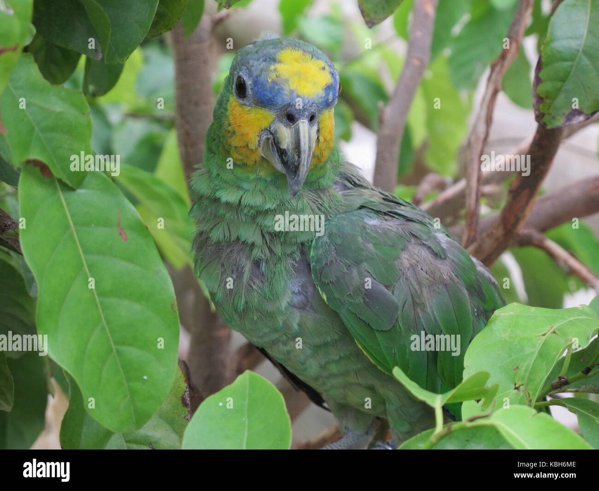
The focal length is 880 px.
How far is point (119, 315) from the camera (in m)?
0.325
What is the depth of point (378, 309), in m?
0.436
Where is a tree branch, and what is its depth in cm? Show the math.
Position in the image: (193, 146)
Opposite edges: (202, 17), (208, 395)
Apparent size = sqrt((208 - 202)**2 + (395 - 17)**2) = 378 px
True size ~ 24.4 cm
Distance from the camera = focal length * true size / apparent size = 880 * 24.4 / 378 = 56.8 cm
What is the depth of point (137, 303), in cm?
32.6
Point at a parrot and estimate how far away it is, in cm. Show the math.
Position in the image: (327, 253)
Opposite edges: (231, 62), (426, 427)
Apparent size = sqrt((426 - 231)**2 + (427 - 62)**2) = 414 px
True size ~ 21.3 cm
Distance from the camera = focal length * true size / apparent size = 880 * 21.3 / 414 = 45.3 cm
